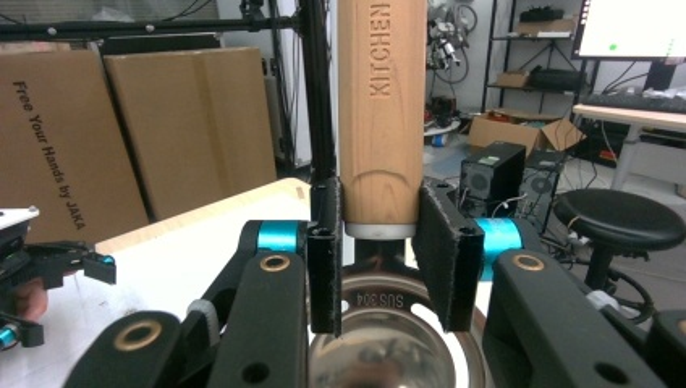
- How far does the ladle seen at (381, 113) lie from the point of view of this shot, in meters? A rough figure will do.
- 0.10 meters
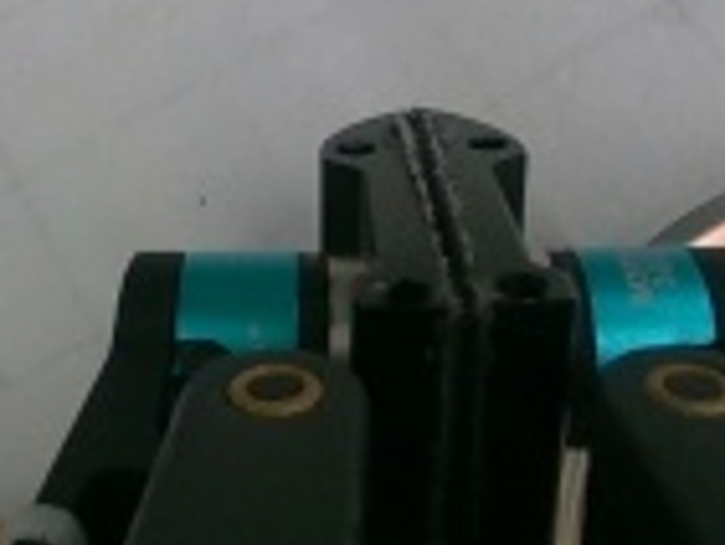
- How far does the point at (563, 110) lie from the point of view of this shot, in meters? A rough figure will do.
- 0.12 meters
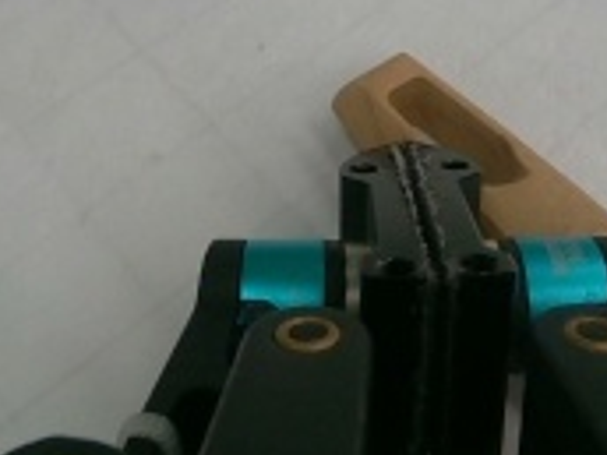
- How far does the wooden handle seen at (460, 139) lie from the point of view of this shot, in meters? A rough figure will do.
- 0.10 meters
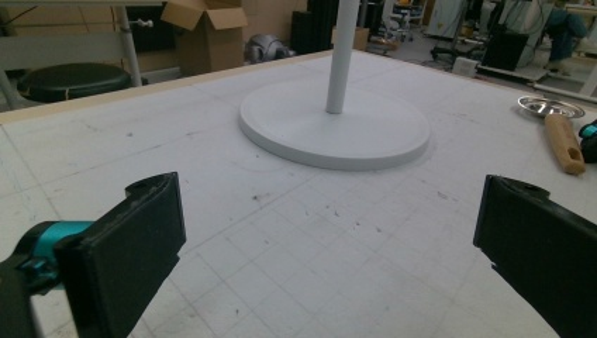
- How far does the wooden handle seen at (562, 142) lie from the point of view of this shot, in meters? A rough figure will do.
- 0.32 meters
